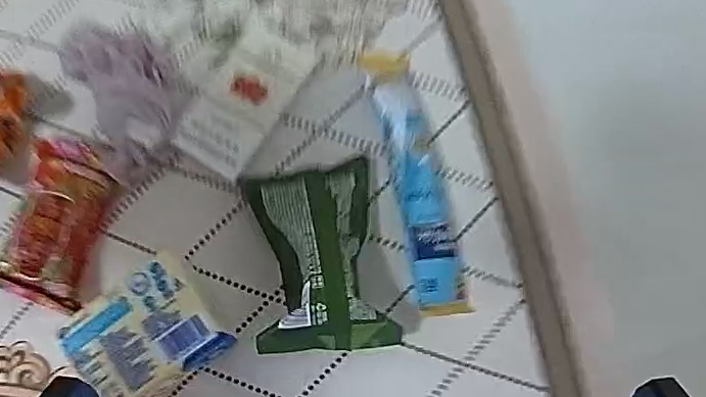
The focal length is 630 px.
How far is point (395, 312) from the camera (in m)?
0.386
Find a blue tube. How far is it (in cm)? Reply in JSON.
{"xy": [418, 189], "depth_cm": 39.0}
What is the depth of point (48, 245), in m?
0.368
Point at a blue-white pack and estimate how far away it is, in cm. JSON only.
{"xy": [145, 327], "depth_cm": 33.7}
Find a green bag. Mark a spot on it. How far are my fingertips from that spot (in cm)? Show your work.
Where the fingertips would meet: at (367, 375), depth ≈ 12.9 cm
Green bag: at (321, 260), depth ≈ 34.4 cm
Forward = object depth - fingertip depth = 34.4 - 12.9 = 21.5 cm
Right of the fingertips ≈ -2.4 cm
Down from the fingertips ≈ -0.4 cm
Straight-line distance = sqrt(forward^2 + right^2 + down^2) = sqrt(21.5^2 + (-2.4)^2 + (-0.4)^2) = 21.6 cm
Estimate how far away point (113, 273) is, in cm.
39.1
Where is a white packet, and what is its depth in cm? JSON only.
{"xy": [247, 102], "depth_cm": 41.9}
